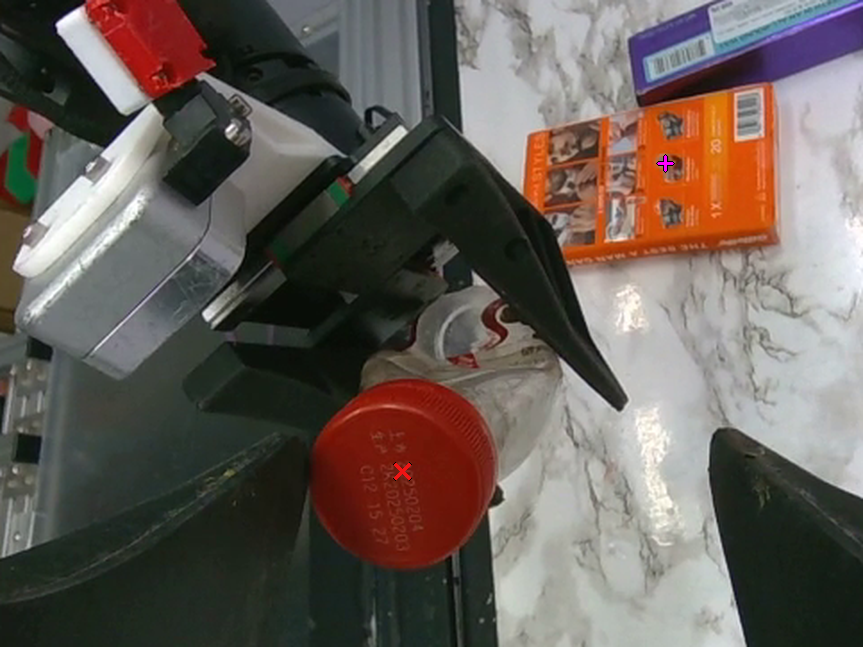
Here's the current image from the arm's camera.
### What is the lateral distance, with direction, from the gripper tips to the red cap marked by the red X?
Close to 2 cm to the left.

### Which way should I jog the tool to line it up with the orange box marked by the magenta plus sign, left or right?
I'd say right.

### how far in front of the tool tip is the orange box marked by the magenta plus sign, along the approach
31 cm more.

